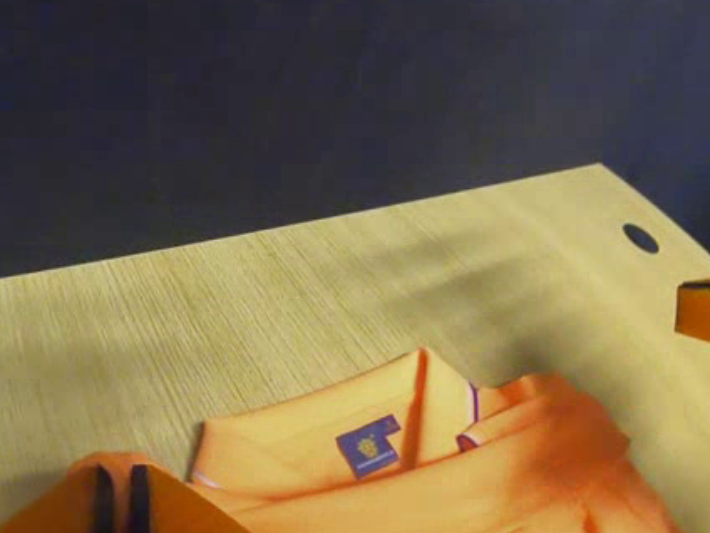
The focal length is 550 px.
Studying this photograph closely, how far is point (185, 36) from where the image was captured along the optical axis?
0.218m

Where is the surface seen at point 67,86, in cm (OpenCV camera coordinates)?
(-12.4, -9.5, 20.5)

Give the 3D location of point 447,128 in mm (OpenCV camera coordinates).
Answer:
(78, -114, 398)

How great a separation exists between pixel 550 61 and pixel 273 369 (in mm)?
344

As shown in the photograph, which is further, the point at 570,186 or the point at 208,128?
the point at 570,186

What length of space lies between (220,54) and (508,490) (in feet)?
0.993

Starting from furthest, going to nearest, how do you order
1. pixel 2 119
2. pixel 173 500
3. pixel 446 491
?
pixel 446 491 > pixel 2 119 > pixel 173 500

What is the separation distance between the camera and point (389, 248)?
16.90 inches

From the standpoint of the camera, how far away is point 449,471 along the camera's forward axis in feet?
0.896

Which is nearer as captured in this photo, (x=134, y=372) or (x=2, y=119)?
(x=2, y=119)

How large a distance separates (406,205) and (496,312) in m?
0.131

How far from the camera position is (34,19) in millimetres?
169

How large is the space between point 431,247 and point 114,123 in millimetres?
286

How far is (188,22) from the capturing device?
21.2 centimetres

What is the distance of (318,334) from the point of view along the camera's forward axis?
13.74 inches

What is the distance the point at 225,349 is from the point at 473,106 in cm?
26.8

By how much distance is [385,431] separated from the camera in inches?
11.60

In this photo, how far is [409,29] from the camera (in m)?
0.293

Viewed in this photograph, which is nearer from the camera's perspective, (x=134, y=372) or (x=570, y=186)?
(x=134, y=372)

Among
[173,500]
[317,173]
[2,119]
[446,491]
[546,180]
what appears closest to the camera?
[173,500]

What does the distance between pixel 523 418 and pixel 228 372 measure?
7.43 inches

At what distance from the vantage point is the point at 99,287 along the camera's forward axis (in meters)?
0.312

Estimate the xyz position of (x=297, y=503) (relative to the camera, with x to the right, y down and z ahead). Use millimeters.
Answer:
(-17, 128, 237)
